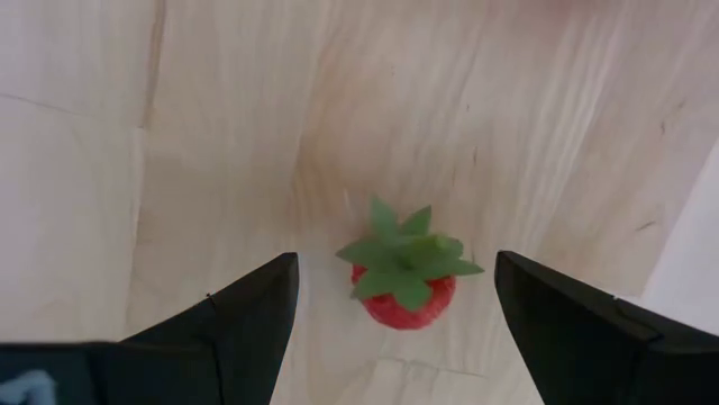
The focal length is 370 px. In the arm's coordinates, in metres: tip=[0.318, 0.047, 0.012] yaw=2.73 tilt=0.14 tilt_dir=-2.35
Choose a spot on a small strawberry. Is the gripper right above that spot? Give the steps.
Small strawberry: pixel (406, 260)
Going straight down, the gripper lands at: (389, 249)
Error right in the image ≈ 0.005 m
Error up in the image ≈ -0.003 m
Image right, in the arm's axes = (cos(yaw), sin(yaw)) = (cos(2.73), sin(2.73)) = (-0.916, 0.400)
Image up, in the arm's axes = (-sin(yaw), cos(yaw)) = (-0.400, -0.916)
Move = error right × image right + error up × image up = 0.005 × (-0.916, 0.400) + (-0.003) × (-0.400, -0.916) = (-0.003, 0.005) m
New position = tip + move = (0.318, 0.047) + (-0.003, 0.005) = (0.315, 0.052) m
Length of the move = √((-0.003)² + 0.005²) = 0.006 m
Lined up (within 0.02 m)? 0.006 < 0.02, so yes
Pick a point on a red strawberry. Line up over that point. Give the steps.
Red strawberry: pixel (388, 313)
Going straight down, the gripper lands at: (389, 249)
Error right in the image ≈ -0.002 m
Error up in the image ≈ -0.018 m
Image right, in the arm's axes = (cos(yaw), sin(yaw)) = (cos(2.73), sin(2.73)) = (-0.916, 0.400)
Image up, in the arm's axes = (-sin(yaw), cos(yaw)) = (-0.400, -0.916)
Move = error right × image right + error up × image up = -0.002 × (-0.916, 0.400) + (-0.018) × (-0.400, -0.916) = (0.009, 0.016) m
New position = tip + move = (0.318, 0.047) + (0.009, 0.016) = (0.327, 0.063) m
Length of the move = √(0.009² + 0.016²) = 0.018 m
Lined up to begin with (within 0.02 m)? 0.018 < 0.02, so yes
